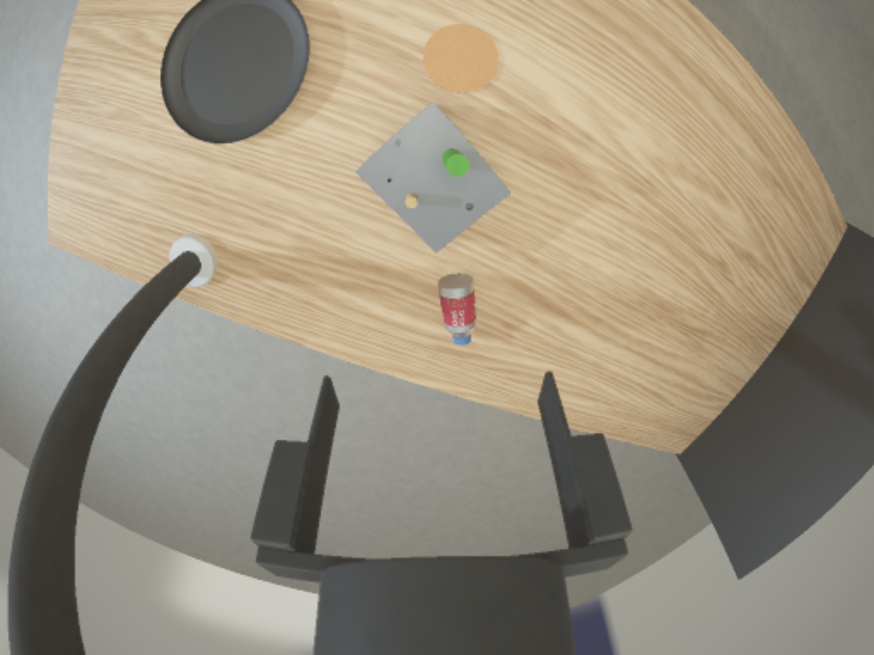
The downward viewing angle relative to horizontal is 57 degrees.
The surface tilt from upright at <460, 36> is 90 degrees.
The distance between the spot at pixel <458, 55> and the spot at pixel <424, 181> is 7 inches.
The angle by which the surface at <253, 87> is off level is 0 degrees.
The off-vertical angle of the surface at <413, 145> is 90 degrees.
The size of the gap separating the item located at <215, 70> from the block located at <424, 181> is 5 inches.
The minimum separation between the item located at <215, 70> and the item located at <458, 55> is 6 inches.
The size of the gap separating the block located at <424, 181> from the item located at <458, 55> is 1 inch.
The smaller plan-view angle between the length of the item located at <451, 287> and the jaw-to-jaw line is 83 degrees.
